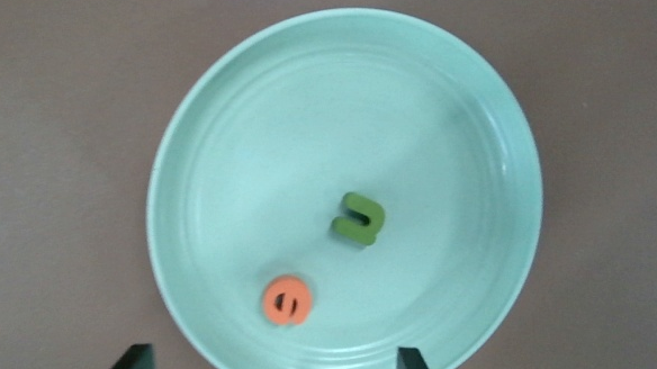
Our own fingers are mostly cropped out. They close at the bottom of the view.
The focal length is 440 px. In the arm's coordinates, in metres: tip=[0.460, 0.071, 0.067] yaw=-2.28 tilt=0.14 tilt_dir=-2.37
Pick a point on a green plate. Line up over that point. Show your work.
Green plate: at (370, 104)
Where the gripper would land: (268, 299)
Error right in the image ≈ 0.055 m
Error up in the image ≈ 0.100 m
Image right, in the arm's axes = (cos(yaw), sin(yaw)) = (cos(-2.28), sin(-2.28)) = (-0.651, -0.759)
Image up, in the arm's axes = (-sin(yaw), cos(yaw)) = (0.759, -0.651)
Move = error right × image right + error up × image up = 0.055 × (-0.651, -0.759) + 0.100 × (0.759, -0.651) = (0.040, -0.107) m
Target = tip + move = (0.460, 0.071) + (0.040, -0.107) = (0.500, -0.036) m
Distance to move = √(0.040² + (-0.107)²) = 0.114 m
Lined up already (within 0.02 m)? 0.114 ≥ 0.02, so no
